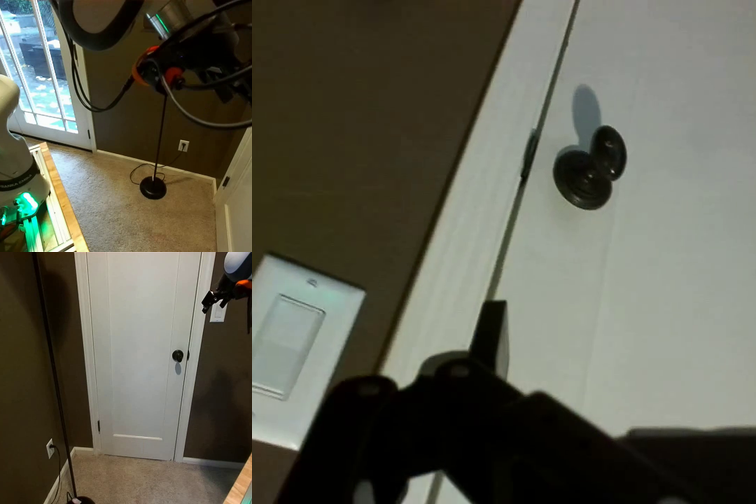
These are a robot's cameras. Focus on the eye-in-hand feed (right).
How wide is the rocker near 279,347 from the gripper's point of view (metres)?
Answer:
approximately 0.036 metres
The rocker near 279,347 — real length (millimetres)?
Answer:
approximately 64 millimetres
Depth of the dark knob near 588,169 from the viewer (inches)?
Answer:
approximately 20.7 inches
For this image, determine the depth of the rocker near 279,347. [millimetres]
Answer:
approximately 353 millimetres
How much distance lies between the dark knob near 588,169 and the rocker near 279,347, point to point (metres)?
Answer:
approximately 0.321 metres
